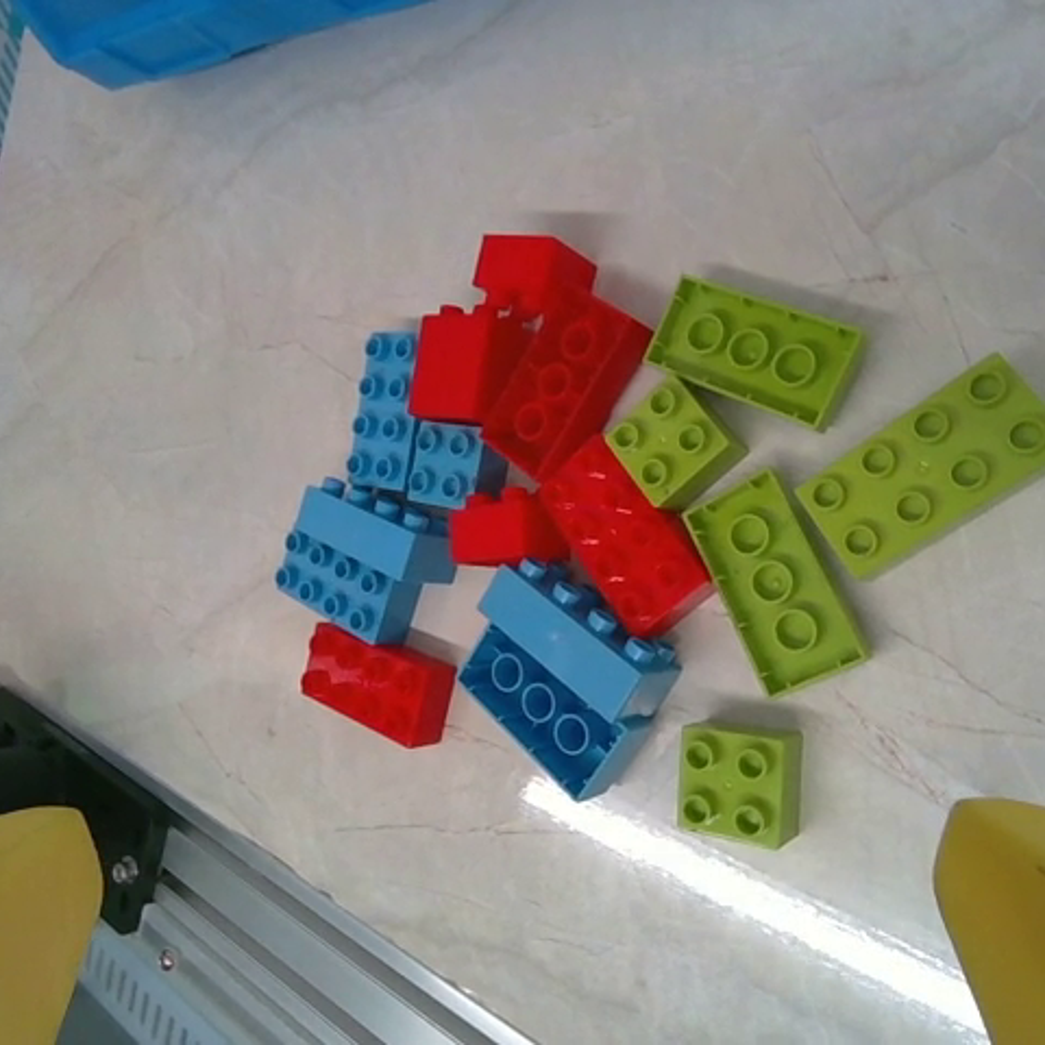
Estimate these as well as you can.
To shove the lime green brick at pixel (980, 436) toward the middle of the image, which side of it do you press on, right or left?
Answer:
right
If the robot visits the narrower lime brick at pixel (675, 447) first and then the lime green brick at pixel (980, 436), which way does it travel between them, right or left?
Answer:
right
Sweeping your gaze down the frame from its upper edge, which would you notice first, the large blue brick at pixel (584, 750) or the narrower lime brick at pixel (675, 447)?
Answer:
the narrower lime brick
